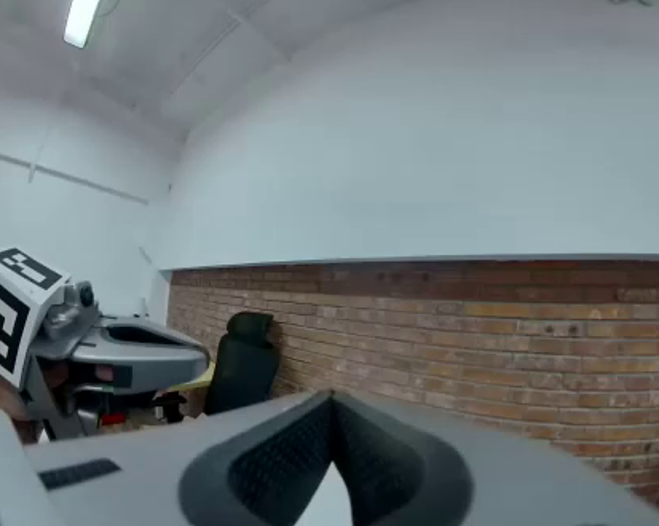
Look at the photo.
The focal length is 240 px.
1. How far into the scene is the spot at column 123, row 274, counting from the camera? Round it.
6 feet
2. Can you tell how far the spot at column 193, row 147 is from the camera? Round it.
7 feet
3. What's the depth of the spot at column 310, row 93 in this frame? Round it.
4 feet
